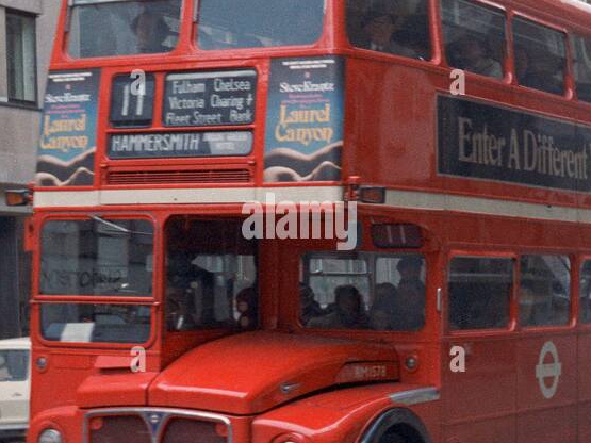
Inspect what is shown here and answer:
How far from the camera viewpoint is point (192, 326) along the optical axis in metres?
9.99

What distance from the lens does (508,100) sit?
1125 centimetres

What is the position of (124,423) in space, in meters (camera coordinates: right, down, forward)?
(-1.02, 1.20, 9.53)

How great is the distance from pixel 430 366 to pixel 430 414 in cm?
32

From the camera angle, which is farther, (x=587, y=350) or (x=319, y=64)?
(x=587, y=350)

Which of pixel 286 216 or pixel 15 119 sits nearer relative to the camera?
pixel 286 216

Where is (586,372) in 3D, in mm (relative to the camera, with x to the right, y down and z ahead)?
(2313, 1199, 12713)

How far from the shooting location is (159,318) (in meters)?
9.70

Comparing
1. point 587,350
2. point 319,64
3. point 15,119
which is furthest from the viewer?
point 15,119

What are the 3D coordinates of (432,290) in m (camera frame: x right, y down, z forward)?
(0.89, 0.44, 10.34)

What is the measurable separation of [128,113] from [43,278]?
120cm

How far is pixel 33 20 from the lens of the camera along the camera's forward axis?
31.8 metres

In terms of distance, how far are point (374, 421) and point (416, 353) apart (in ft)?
3.34

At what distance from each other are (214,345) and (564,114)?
3722 mm

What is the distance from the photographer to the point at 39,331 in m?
10.2

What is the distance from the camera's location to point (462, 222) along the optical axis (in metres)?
10.6

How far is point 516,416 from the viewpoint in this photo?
1143cm

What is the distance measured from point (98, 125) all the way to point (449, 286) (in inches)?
99.1

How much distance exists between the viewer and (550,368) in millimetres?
12006

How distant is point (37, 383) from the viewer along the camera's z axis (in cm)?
1018

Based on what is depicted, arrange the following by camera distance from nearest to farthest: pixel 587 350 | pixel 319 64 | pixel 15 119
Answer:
pixel 319 64 → pixel 587 350 → pixel 15 119

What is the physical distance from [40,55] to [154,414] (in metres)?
23.1

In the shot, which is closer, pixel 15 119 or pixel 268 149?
pixel 268 149
